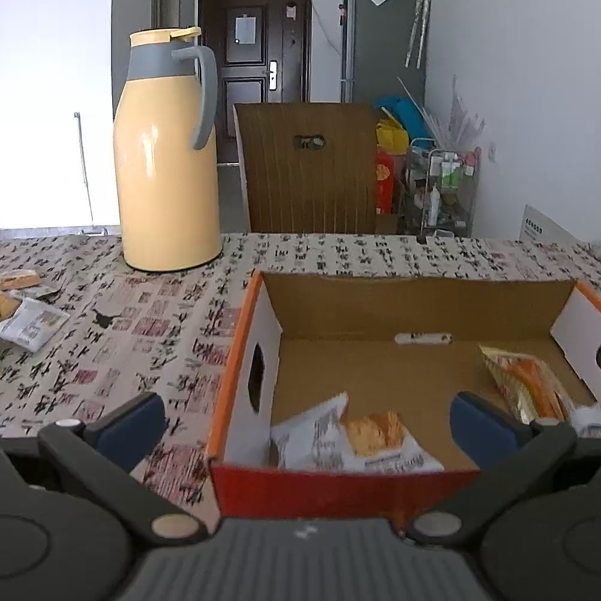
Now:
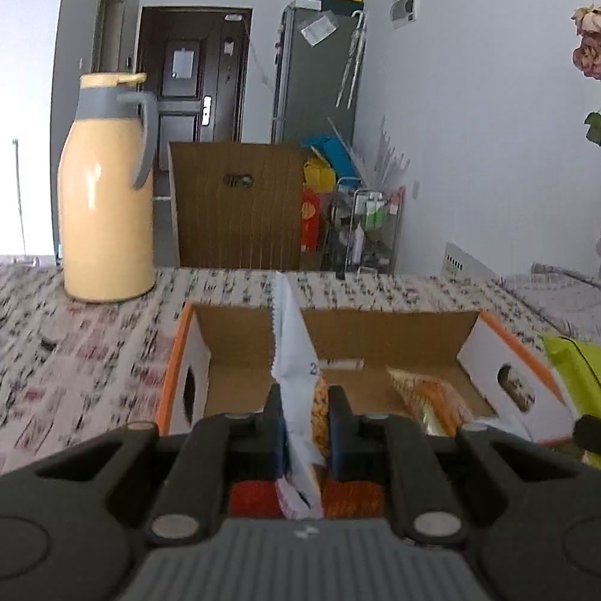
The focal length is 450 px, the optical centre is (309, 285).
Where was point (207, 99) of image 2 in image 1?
[273, 63]
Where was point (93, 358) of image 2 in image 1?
[151, 333]
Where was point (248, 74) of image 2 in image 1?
[313, 37]
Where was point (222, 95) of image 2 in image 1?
[288, 59]
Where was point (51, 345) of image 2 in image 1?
[107, 320]
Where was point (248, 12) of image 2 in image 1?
out of view
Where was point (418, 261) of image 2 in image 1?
[496, 225]
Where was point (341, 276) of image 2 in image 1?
[422, 239]
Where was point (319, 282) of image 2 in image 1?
[399, 247]
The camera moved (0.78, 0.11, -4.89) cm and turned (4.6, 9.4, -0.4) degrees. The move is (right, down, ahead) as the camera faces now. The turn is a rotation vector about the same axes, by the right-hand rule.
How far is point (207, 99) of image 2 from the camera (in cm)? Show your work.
Match in image 1: (273, 63)
Lens distortion: too large to triangulate
Depth by eye ≈ 438.7 cm
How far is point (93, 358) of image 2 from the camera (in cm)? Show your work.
Match in image 1: (151, 333)
Lens distortion: too large to triangulate
Depth by eye ≈ 44.1 cm
